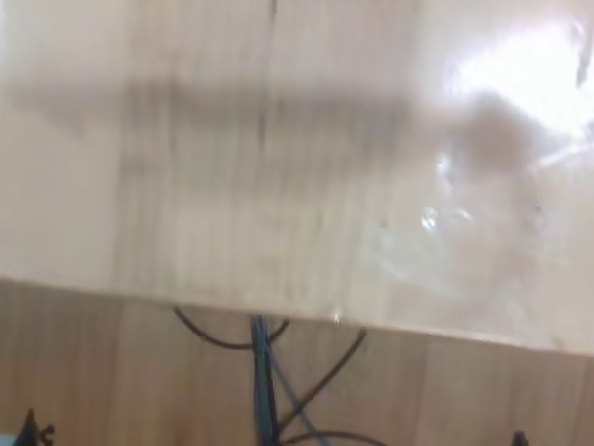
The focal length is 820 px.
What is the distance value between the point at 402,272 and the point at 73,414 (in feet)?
2.545

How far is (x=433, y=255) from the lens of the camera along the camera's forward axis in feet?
0.849

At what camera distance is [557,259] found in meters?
0.257

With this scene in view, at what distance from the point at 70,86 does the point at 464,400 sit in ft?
2.503

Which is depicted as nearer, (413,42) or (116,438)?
(413,42)

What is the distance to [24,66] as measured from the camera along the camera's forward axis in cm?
25.6

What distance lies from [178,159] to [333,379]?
708 millimetres

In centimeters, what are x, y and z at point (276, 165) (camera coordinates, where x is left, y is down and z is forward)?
(0.7, -1.8, 25.7)

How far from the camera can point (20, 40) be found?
10.03 inches

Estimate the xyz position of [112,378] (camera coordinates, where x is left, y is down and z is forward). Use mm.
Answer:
(212, 178, 934)

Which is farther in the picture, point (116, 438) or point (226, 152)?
point (116, 438)

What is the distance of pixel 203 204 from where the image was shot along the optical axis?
26.0 cm

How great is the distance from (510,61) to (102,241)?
5.44 inches

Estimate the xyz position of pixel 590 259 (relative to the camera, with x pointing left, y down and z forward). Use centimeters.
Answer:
(-9.1, 1.2, 25.7)

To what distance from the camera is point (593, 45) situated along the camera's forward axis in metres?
0.248

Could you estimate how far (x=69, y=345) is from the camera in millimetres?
931

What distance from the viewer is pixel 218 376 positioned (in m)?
0.925

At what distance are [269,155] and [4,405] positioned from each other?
80.7 centimetres

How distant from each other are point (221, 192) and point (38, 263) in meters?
0.065

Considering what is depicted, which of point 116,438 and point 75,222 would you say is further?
point 116,438

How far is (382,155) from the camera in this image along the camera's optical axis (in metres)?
0.255
